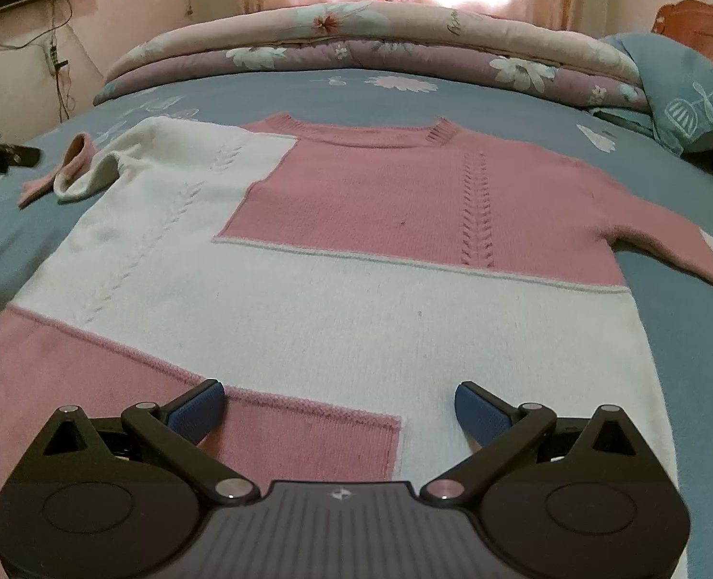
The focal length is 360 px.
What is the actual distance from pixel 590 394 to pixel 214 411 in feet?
0.549

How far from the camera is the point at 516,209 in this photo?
258mm

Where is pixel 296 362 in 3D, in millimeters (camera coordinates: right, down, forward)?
(-27, 33, 157)

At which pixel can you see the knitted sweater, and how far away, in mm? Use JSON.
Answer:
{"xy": [353, 318], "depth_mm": 177}

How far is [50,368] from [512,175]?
1.282 feet

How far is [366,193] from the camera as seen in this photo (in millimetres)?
274

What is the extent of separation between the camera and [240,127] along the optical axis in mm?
402

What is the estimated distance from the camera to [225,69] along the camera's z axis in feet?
2.815

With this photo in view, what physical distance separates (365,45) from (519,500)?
0.983 metres

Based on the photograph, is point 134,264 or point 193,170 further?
point 193,170

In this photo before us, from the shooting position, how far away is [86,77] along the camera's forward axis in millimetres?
1194

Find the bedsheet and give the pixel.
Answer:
(690, 332)

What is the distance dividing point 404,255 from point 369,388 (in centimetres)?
9.4

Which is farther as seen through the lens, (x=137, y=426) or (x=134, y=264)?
(x=134, y=264)

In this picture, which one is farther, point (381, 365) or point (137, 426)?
point (381, 365)

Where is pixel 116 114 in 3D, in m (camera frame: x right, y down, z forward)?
(-0.572, -0.431, 0.641)

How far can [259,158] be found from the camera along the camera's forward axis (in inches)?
12.58

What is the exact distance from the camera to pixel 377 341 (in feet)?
0.546

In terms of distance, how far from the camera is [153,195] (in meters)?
0.273
